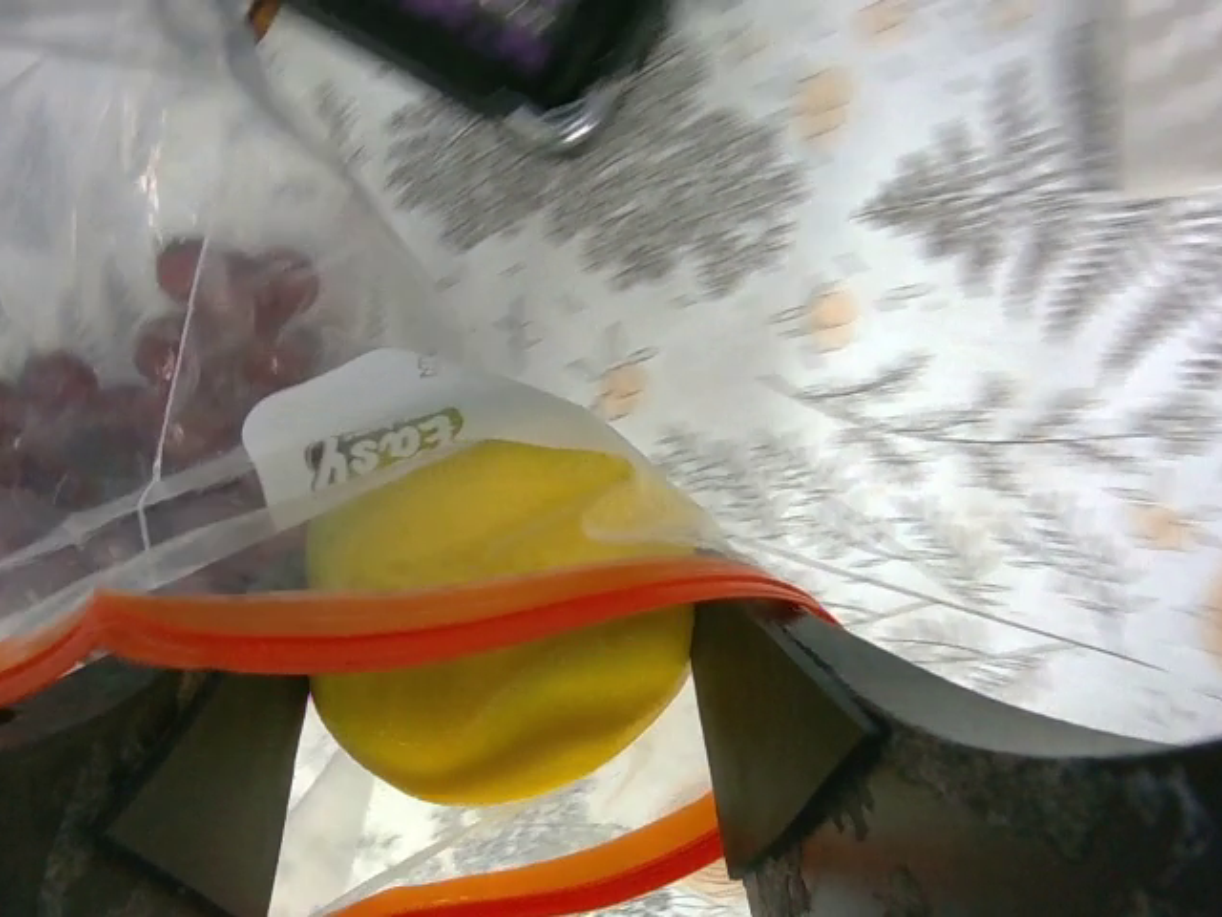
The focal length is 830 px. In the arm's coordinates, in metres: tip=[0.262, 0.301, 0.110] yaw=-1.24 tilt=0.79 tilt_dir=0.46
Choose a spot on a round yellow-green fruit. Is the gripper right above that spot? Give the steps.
Round yellow-green fruit: at (478, 730)
Going straight down, the gripper lands at: (501, 569)
Error right in the picture ≈ 0.000 m
Error up in the picture ≈ -0.018 m
Picture right, in the arm's axes = (cos(yaw), sin(yaw)) = (cos(-1.24), sin(-1.24)) = (0.325, -0.946)
Picture up, in the arm's axes = (-sin(yaw), cos(yaw)) = (0.946, 0.325)
Move = error right × picture right + error up × picture up = 0.000 × (0.325, -0.946) + (-0.018) × (0.946, 0.325) = (-0.017, -0.006) m
Goal = tip + move = (0.262, 0.301) + (-0.017, -0.006) = (0.245, 0.295) m
Distance to move = √((-0.017)² + (-0.006)²) = 0.018 m
Lined up (within 0.02 m)? 0.018 < 0.02, so yes
